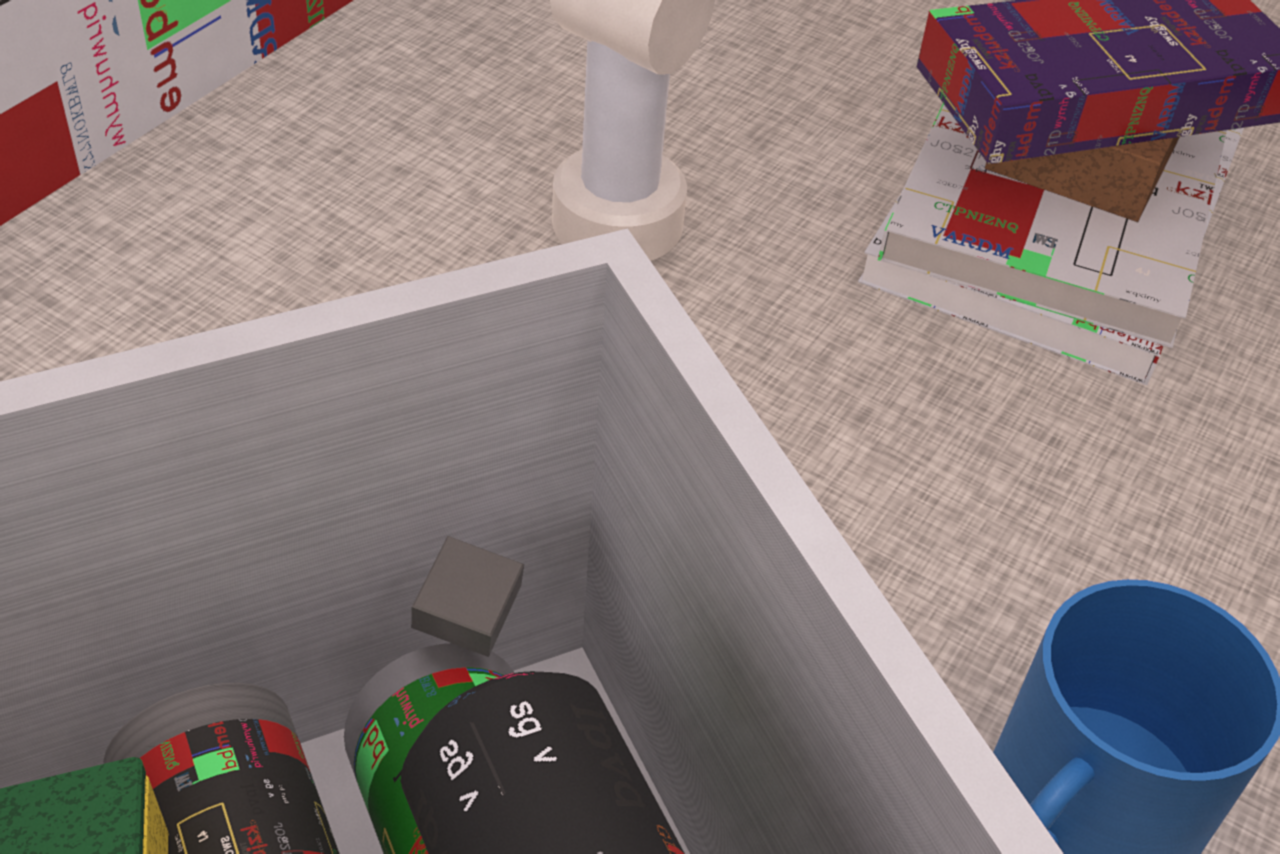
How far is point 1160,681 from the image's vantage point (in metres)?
0.629

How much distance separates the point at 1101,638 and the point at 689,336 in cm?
24.7

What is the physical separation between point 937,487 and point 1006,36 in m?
0.247

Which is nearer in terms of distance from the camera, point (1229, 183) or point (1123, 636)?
point (1123, 636)

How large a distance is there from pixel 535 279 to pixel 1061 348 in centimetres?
41.0

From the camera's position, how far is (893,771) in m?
0.409

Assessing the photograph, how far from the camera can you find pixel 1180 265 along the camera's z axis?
2.643 ft

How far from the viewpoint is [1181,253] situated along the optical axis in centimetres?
81.3

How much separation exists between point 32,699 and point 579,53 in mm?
588

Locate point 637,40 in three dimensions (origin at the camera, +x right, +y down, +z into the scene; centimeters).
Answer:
(-0.1, -18.5, 73.5)

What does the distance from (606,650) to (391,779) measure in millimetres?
152

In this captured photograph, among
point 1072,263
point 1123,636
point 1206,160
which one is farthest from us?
point 1206,160

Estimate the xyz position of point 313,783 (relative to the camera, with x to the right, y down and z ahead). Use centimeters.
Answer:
(-10.7, 11.7, 50.2)

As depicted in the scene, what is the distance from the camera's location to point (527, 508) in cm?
57.8

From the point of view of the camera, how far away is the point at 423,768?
1.338ft

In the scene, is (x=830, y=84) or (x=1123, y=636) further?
(x=830, y=84)

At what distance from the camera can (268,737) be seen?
1.622ft

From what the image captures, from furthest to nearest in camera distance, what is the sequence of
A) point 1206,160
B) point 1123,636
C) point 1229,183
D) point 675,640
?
point 1229,183
point 1206,160
point 1123,636
point 675,640

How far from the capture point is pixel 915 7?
1051 millimetres

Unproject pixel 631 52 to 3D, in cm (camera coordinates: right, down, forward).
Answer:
(-0.4, -18.2, 74.6)

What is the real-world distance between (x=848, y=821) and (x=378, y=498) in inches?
7.85

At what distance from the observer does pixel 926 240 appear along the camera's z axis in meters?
0.806
